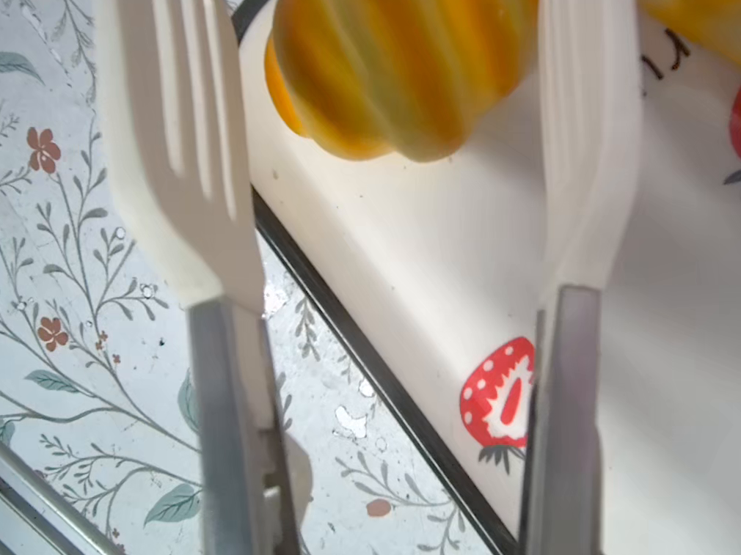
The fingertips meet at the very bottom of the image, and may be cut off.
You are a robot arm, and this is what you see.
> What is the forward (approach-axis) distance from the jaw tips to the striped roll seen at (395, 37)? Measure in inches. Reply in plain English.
Close to 3.0 inches.
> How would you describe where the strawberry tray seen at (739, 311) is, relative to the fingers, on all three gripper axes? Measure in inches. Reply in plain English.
The strawberry tray seen at (739, 311) is 4.1 inches right, 0.2 inches up and 2.9 inches forward.
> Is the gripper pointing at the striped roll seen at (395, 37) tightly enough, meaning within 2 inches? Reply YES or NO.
NO
